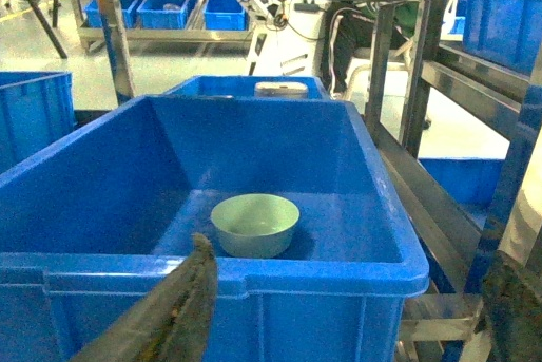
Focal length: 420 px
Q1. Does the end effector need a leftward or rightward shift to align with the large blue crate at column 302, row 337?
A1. From what I can see, left.

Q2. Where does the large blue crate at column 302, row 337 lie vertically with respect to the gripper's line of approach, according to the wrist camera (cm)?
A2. 17.4 centimetres down in the wrist view.

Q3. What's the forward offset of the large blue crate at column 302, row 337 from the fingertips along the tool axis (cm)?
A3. Approximately 11.1 centimetres.

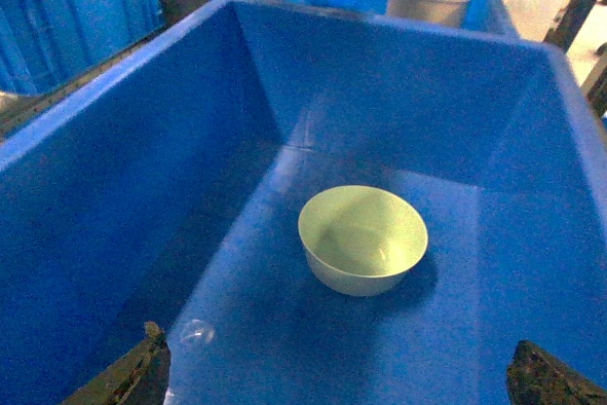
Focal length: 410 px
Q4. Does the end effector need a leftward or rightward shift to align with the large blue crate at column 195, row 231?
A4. From what I can see, left.

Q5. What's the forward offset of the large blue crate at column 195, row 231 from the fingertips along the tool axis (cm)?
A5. Approximately 30.6 centimetres.

